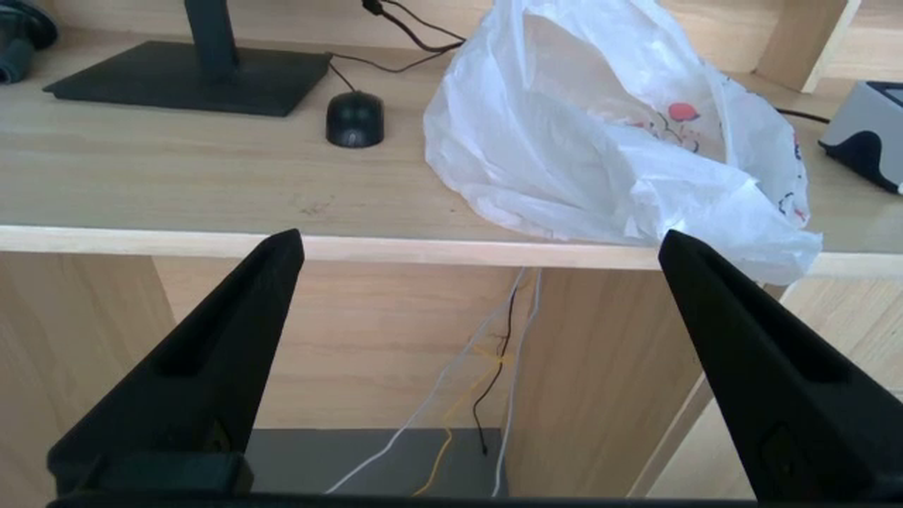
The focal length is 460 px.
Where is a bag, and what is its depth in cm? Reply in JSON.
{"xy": [600, 143], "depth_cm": 23.8}
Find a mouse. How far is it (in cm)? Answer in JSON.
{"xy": [356, 131], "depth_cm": 40.3}
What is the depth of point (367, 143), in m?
0.41
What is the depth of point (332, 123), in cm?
40.5
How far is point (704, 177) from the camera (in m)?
0.21
